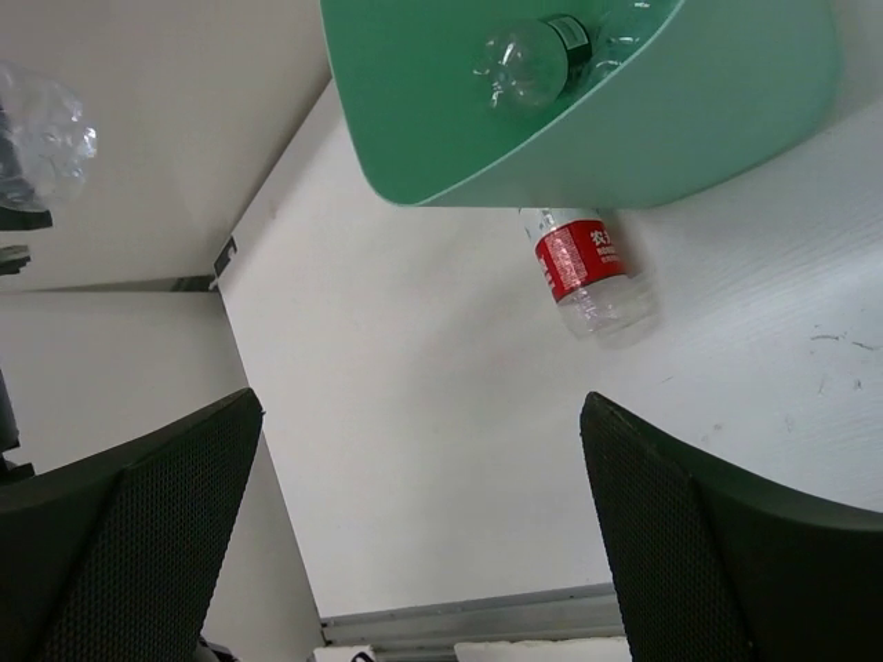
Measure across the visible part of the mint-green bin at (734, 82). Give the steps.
Physical size: about 30.1 cm
Opposite edges: (342, 104), (829, 104)
Size in pixels = 829 - 342 = 487 px
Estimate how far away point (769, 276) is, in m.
0.39
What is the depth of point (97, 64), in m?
0.60
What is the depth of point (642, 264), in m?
0.46
